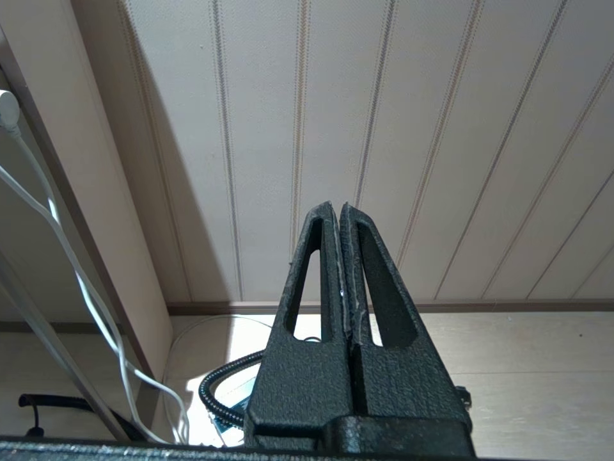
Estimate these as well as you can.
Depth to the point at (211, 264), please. Close to 87.0 cm.
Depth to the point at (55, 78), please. Close to 47.1 cm.
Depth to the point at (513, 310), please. Close to 106.5 cm.
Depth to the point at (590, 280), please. Close to 99.5 cm.
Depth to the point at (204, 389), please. Close to 88.8 cm.
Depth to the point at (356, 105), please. Close to 63.8 cm.
